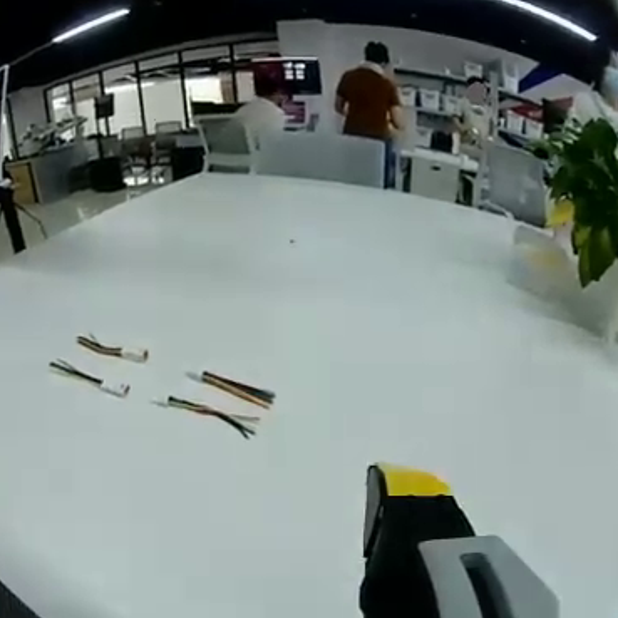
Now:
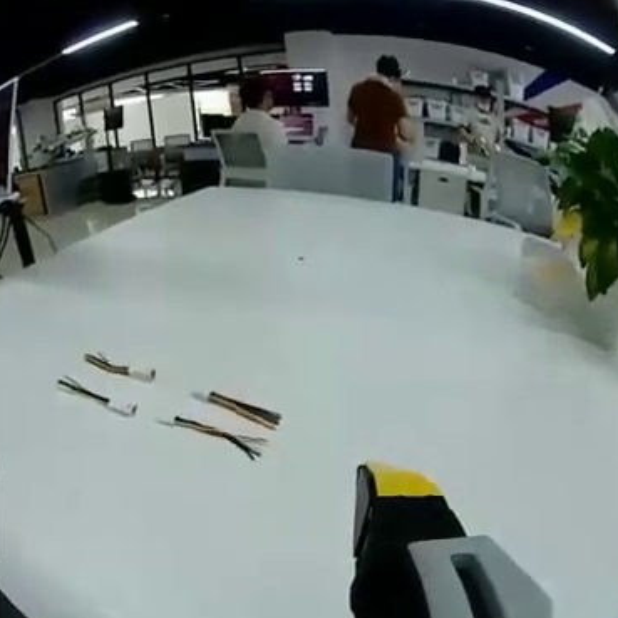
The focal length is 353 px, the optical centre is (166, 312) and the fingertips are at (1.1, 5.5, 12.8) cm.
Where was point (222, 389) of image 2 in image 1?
[215, 369]
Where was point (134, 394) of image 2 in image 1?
[127, 374]
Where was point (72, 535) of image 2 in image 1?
[67, 519]
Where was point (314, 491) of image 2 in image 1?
[309, 471]
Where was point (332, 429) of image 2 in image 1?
[326, 409]
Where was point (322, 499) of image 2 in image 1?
[318, 480]
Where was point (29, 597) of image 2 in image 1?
[26, 586]
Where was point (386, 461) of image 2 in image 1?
[395, 460]
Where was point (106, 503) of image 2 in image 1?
[100, 485]
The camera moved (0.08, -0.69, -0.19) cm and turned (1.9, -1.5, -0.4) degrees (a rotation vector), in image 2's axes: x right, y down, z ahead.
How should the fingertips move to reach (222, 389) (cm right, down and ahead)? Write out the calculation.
In image 1: (215, 369)
Lens distortion: small
With the camera's turn undone = (215, 369) rotated by (-1.9, 1.5, 0.4) degrees = (224, 382)
Parallax in y = 382 - 389 = -7 px, too small to triangulate
Depth ~ 32.4 cm
Right of the camera ~ 5.3 cm
Down from the camera ~ 7.2 cm
Offset = (right, down, depth) - fingertips = (5.3, 7.2, 32.4) - (1.1, 5.5, 12.8) = (4.2, 1.7, 19.6) cm
Would the fingertips close on that exact spot? no
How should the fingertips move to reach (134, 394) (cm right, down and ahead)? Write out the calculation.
In image 1: (127, 374)
Lens distortion: small
With the camera's turn undone = (127, 374) rotated by (-1.9, 1.5, 0.4) degrees = (136, 386)
Parallax in y = 386 - 394 = -8 px, too small to triangulate
Depth ~ 33.2 cm
Right of the camera ~ -3.0 cm
Down from the camera ~ 7.9 cm
Offset = (right, down, depth) - fingertips = (-3.0, 7.9, 33.2) - (1.1, 5.5, 12.8) = (-4.1, 2.4, 20.4) cm
Would the fingertips close on that exact spot? no
